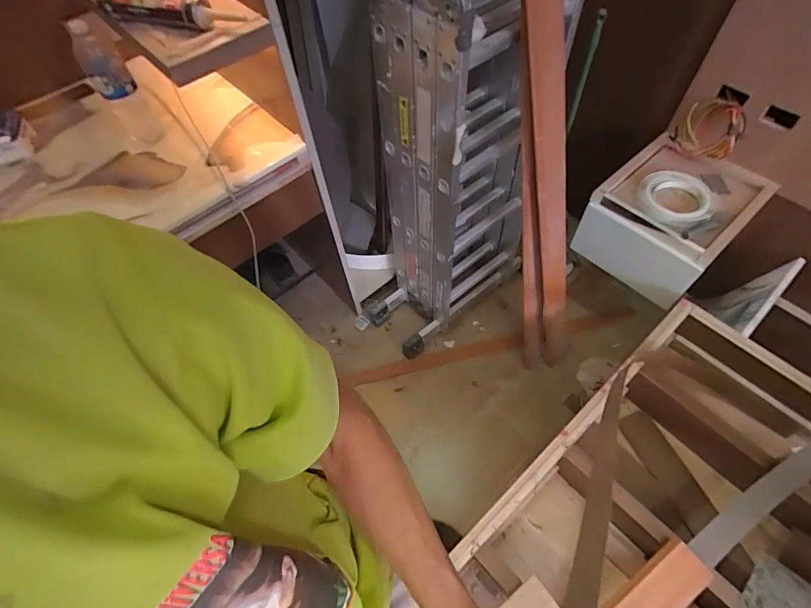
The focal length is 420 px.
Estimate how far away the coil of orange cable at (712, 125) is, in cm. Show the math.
Edges: (673, 129), (746, 129)
Real span ≈ 20.9 cm
Span in pixels = 746 − 673 = 73 px
Distance = focal length × real span / span in pixels = 420 × 20.9 / 73 = 120.2 cm
